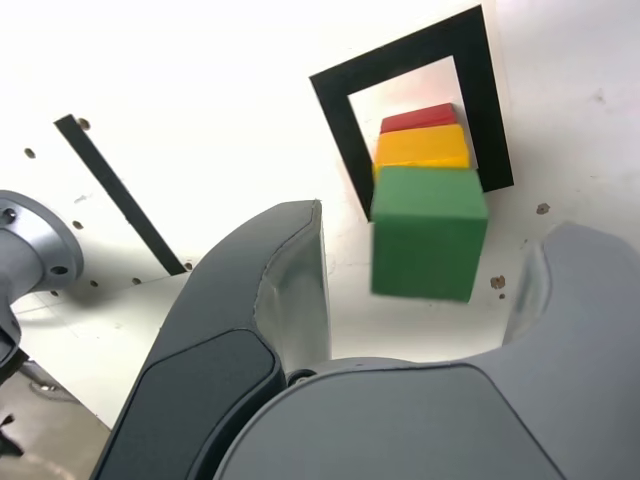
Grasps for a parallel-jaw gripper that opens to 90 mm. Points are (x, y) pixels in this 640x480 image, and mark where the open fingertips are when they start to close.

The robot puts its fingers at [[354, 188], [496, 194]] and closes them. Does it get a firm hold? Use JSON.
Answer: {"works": true}

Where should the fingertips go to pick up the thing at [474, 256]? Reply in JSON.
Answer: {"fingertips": [[349, 214], [498, 220]]}

